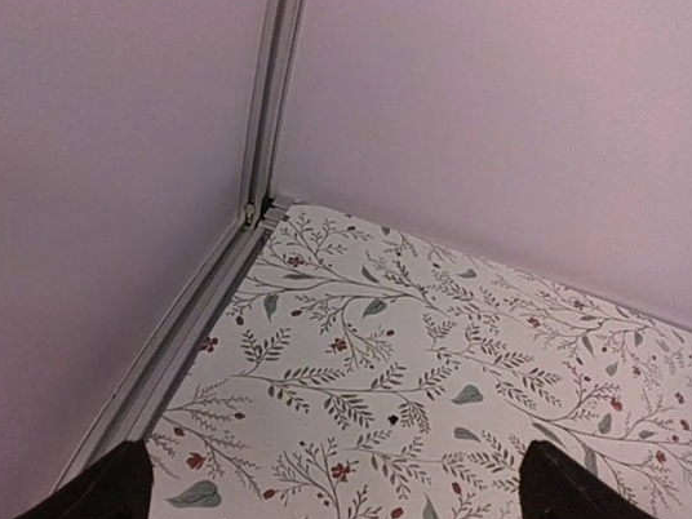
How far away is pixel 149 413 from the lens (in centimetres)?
27.4

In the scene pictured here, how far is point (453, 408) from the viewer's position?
1.103ft

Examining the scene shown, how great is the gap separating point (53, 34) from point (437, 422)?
13.72 inches

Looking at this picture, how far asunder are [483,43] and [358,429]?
37.7 cm

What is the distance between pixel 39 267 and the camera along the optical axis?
7.31 inches

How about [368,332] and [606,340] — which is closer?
[368,332]

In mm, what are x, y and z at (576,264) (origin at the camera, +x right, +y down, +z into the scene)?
(295, 7, 511)

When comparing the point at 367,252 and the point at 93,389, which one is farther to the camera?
the point at 367,252

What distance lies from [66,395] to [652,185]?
604 millimetres

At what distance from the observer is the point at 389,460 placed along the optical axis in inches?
11.42

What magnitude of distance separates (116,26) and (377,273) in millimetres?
333

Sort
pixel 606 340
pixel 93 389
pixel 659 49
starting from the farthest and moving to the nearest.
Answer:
pixel 606 340
pixel 659 49
pixel 93 389

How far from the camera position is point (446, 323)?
16.20 inches

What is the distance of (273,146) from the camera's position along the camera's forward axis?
1.633 ft

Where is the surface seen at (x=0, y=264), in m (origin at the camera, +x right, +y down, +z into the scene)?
(-0.155, 0.003, 0.156)

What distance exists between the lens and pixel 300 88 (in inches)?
18.07

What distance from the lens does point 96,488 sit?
7.0cm

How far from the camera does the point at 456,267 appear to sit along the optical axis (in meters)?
0.49

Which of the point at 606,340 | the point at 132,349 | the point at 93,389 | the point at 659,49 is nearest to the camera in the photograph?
the point at 93,389

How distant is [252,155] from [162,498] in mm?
375

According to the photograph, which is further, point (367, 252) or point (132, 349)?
point (367, 252)

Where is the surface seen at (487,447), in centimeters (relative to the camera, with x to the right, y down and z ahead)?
(11.1, 14.7, 31.2)

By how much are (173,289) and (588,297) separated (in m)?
0.48
